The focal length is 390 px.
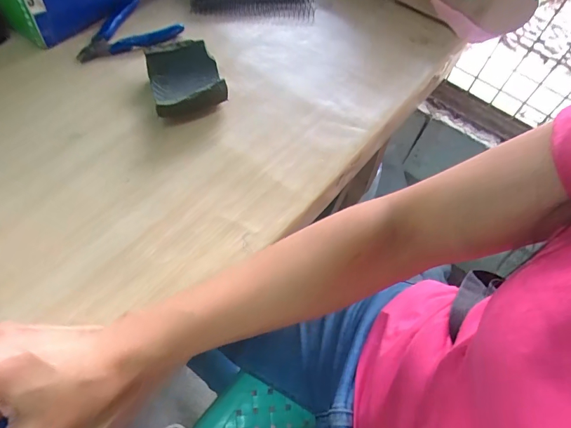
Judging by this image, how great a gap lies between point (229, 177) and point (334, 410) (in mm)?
251

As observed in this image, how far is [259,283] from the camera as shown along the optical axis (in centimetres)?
28.3

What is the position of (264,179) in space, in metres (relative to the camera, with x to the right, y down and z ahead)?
(-0.021, -0.034, 0.395)

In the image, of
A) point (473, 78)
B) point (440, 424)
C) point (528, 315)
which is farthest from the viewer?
point (473, 78)

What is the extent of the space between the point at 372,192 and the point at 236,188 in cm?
70.3

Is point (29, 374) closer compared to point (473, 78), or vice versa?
point (29, 374)

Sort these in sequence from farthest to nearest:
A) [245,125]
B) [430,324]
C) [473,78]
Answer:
1. [473,78]
2. [245,125]
3. [430,324]

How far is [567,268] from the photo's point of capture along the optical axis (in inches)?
7.51

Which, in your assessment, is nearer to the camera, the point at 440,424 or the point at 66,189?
the point at 440,424

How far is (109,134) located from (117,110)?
0.106 ft

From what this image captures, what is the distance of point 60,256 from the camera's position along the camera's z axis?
339 mm

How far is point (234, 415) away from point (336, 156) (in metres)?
0.364

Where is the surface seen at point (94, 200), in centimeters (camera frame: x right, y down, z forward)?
(-17.9, -1.3, 36.7)

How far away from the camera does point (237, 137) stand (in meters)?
0.421

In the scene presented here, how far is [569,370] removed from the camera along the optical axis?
165 millimetres

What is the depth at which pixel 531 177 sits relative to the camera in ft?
0.735

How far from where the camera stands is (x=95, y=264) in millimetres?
334

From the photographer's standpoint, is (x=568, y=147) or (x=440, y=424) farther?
(x=440, y=424)

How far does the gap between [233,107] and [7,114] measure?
26.3 centimetres

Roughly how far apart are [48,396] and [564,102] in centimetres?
107.2

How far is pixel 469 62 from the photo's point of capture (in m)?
0.915

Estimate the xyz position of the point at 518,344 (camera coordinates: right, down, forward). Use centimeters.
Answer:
(11.2, 6.3, 18.9)

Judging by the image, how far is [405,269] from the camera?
306 millimetres
